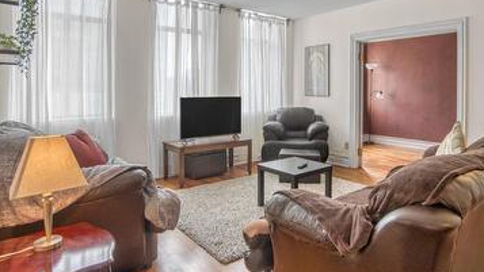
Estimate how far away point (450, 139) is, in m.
2.391
